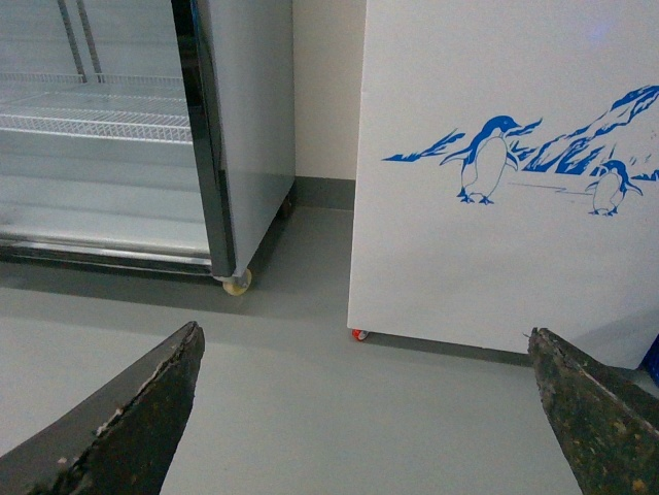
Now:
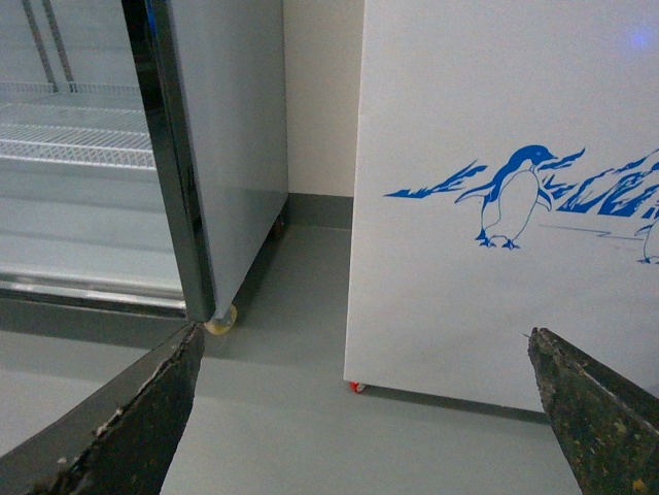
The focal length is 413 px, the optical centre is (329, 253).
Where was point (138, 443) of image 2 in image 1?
on the gripper
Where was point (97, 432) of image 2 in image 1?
on the gripper
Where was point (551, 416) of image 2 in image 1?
on the gripper
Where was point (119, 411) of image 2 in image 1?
on the gripper
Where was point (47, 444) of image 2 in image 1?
on the gripper
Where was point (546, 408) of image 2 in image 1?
on the gripper
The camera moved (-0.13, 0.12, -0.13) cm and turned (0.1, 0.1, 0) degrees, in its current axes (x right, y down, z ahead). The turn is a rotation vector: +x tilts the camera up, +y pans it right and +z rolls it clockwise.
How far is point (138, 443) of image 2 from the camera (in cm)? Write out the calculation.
Match in image 1: it moves with the camera, so can't triangulate
Depth ≈ 7.3 cm
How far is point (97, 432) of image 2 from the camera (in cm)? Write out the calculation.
Match in image 1: it moves with the camera, so can't triangulate
Depth ≈ 6.4 cm
